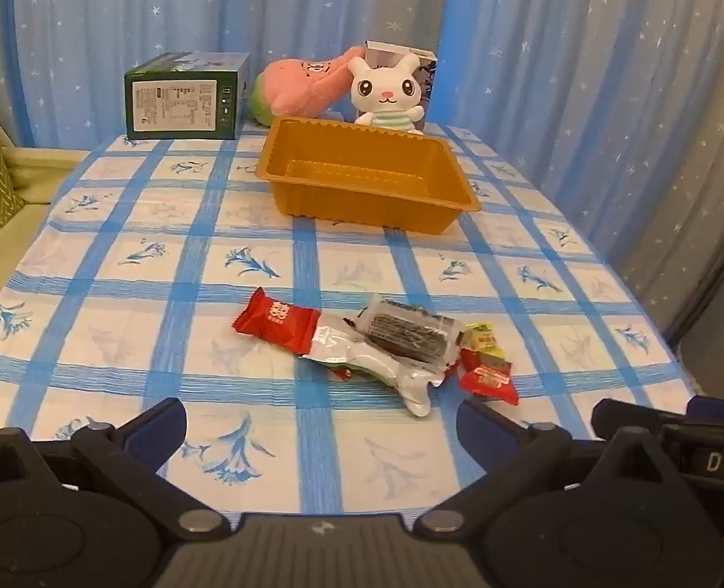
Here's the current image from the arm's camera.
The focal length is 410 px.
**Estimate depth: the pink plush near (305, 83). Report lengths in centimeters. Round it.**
71

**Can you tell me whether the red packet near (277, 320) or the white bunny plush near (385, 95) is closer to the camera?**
red packet

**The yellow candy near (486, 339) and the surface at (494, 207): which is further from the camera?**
surface at (494, 207)

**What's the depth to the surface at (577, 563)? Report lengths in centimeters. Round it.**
5

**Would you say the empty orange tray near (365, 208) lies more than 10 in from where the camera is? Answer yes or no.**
Yes

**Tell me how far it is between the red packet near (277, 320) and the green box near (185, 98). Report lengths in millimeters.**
507

